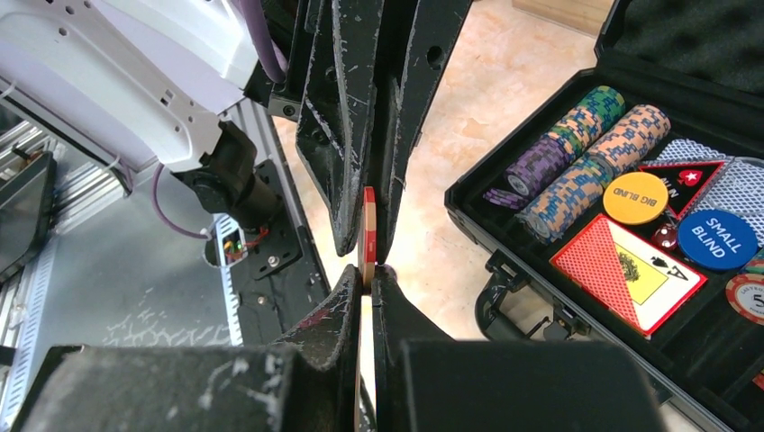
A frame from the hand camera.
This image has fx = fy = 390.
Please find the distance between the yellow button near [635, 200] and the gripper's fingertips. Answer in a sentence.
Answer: It's 28.6 cm.
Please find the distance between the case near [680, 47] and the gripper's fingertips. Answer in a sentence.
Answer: It's 38.2 cm.
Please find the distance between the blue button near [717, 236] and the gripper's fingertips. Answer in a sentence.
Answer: It's 29.8 cm.
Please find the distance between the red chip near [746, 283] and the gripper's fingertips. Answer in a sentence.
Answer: It's 29.0 cm.
